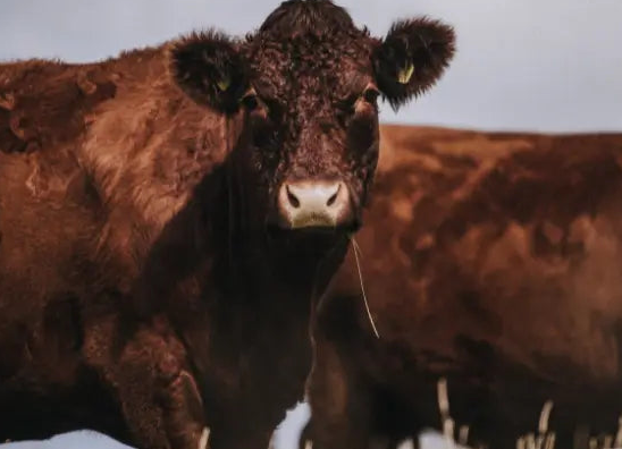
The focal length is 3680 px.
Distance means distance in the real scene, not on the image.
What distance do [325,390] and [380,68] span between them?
556 cm

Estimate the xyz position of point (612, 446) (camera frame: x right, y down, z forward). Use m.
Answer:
(1.76, 1.30, 21.55)

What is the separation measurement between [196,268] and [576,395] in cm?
571

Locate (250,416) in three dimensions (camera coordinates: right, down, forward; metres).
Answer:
(-0.26, 0.84, 16.08)

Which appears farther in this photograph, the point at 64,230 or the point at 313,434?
the point at 313,434

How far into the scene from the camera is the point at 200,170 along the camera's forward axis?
16.3 m

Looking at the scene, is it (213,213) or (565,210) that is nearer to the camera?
(213,213)

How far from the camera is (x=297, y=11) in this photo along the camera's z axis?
1592 centimetres

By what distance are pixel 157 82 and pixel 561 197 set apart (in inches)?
207

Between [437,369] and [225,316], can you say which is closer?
[225,316]

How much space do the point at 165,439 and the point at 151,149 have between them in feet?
4.80

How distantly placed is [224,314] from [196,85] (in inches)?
40.5

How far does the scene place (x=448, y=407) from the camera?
21.3 meters

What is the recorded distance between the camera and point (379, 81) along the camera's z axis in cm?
1607

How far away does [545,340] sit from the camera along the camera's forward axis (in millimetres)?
21238

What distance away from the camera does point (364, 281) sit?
21471 mm

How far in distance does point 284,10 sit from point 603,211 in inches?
234

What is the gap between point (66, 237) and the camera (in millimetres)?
16142

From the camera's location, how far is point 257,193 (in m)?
15.6

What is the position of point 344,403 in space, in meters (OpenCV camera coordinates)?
(0.19, 1.04, 21.35)

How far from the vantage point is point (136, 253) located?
1592 cm
